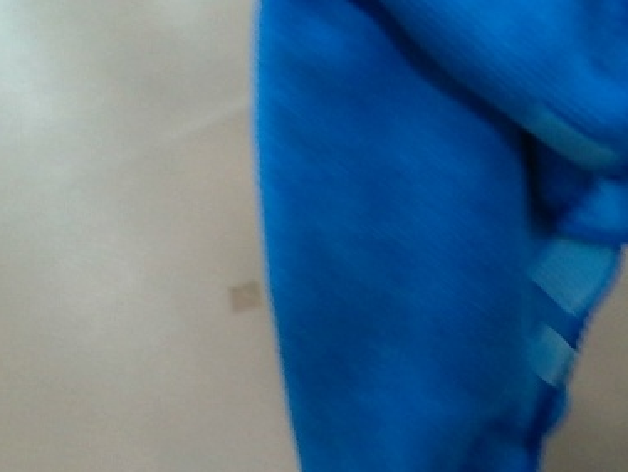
> Can you tell how much farther the camera is from pixel 214,9 than from pixel 269,49? Use cm.
approximately 86.6 cm
> Work out how far the hanging cloth near 440,277 is from the camera's viewpoint. Use cm.
approximately 15.8 cm
> Can you estimate how far the hanging cloth near 440,277 is from pixel 459,225? Use cm.
approximately 1.4 cm
> Tell me the distance from the viewpoint to pixel 217,276. Use cm.
approximately 54.6 cm
> Estimate how far from the lens pixel 558,414 is. Use cm.
approximately 20.5 cm
> Straight-line distance, pixel 558,414 to pixel 214,9? Use cm.
approximately 92.8 cm
> Estimate how far from the lens pixel 591,451 is. Use cm.
approximately 36.2 cm
